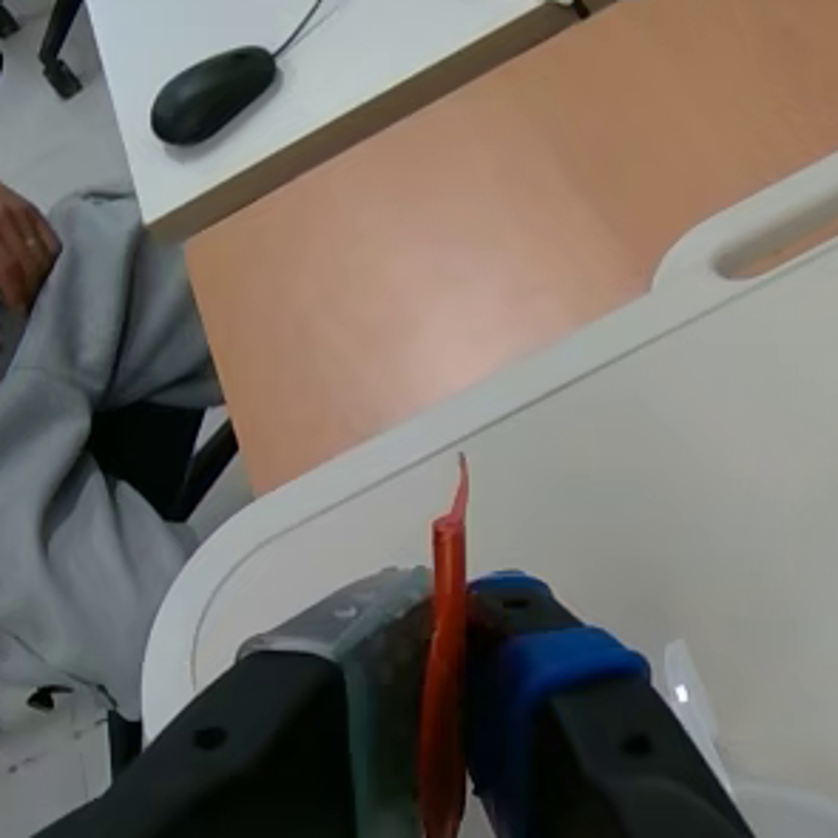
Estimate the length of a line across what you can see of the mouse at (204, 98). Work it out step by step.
Real span ≈ 10.6 cm
Edges: (154, 132), (270, 54)
Span in pixels = √((270 − 154)² + (132 − 54)²) = 140 px
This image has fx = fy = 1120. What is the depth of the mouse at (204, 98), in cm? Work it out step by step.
Depth = focal length × real span / span in pixels = 1120 × 10.6 / 140 = 84.8 cm
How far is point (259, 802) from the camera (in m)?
0.087
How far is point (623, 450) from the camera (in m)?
0.330
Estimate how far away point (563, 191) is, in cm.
71.0
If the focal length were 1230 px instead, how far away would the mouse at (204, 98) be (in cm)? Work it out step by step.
Depth = focal length × real span / span in pixels = 1230 × 10.6 / 140 = 93.1 cm
